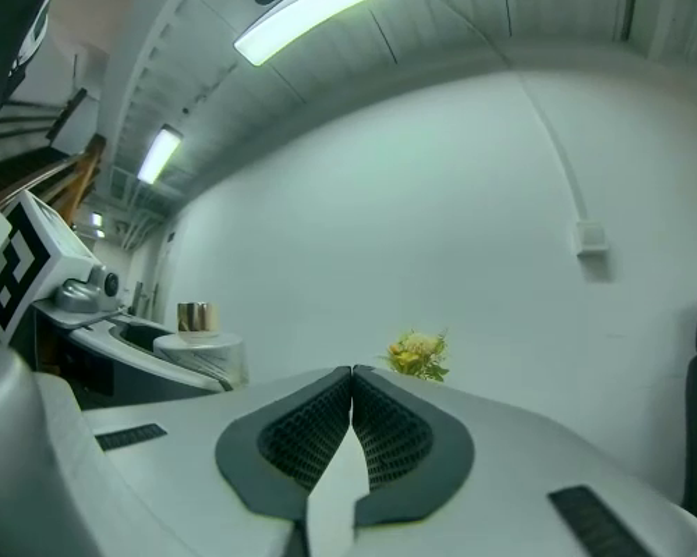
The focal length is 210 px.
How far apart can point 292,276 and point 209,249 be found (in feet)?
3.204

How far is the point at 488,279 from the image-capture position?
50.7 centimetres

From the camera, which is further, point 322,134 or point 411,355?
point 322,134

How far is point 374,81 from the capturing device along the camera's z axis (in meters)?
0.909

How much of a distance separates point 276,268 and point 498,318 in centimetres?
88.1

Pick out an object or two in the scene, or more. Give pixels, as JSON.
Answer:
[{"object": "bottle", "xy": [197, 339]}]

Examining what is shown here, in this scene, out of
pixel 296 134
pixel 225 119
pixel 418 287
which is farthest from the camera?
pixel 225 119

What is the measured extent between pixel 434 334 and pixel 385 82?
1276 millimetres

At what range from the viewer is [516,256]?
0.475m

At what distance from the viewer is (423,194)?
2.139ft

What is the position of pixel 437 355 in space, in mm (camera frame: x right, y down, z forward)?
(194, 175, 436)

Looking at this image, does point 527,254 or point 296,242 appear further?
point 296,242

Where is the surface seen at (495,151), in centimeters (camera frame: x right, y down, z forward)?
(49.7, -41.9, 53.6)

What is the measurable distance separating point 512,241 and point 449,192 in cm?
25.0

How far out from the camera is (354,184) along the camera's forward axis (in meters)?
0.813

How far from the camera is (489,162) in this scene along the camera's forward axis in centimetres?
54.3

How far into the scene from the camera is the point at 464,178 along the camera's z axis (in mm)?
582

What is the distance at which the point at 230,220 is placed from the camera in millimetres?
1323
